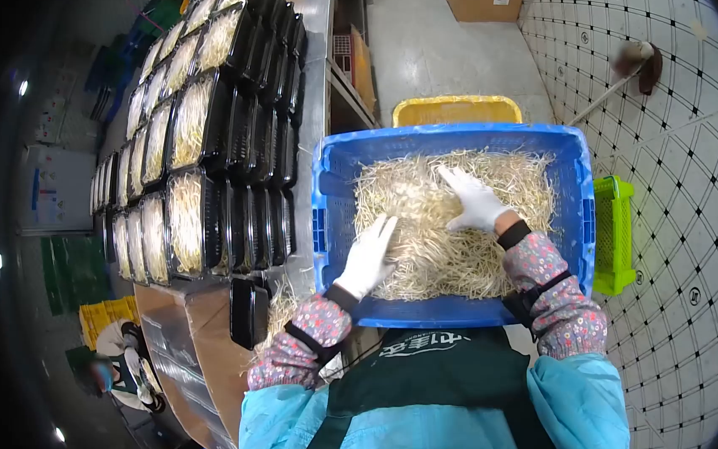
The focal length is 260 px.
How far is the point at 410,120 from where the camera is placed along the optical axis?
842 mm

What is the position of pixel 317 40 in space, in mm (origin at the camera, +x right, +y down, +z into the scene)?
(-137, -541, 618)

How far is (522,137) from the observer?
1.424 feet

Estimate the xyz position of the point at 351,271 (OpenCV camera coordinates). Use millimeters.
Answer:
(-15, 87, 481)

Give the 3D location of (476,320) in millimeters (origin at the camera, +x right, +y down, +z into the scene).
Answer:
(225, 188, 440)

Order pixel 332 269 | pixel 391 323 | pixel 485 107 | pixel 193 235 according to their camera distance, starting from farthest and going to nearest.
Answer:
1. pixel 485 107
2. pixel 332 269
3. pixel 391 323
4. pixel 193 235

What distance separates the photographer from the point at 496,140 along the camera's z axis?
1.548 feet

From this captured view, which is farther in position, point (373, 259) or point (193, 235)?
point (373, 259)

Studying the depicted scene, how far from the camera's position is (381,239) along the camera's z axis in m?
0.503

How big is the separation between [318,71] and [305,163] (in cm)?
26.5

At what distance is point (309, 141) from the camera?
0.611 metres

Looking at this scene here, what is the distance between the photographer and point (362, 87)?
1.018 meters

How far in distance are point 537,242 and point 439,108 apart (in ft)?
2.109

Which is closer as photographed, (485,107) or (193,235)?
(193,235)

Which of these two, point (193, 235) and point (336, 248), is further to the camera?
point (336, 248)

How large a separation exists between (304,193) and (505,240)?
0.459 m

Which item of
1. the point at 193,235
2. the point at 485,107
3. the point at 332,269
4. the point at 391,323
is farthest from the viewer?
the point at 485,107

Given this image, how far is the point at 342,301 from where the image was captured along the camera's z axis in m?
0.438

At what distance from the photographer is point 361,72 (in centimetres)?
101.8

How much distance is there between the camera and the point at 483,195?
0.413 m

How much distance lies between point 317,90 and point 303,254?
16.76 inches

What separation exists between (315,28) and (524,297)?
2.865ft

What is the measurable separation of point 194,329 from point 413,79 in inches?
60.20
